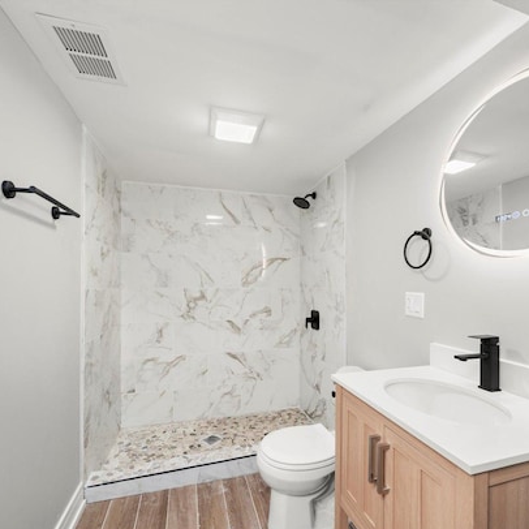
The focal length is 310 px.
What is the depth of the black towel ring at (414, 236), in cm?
148.7
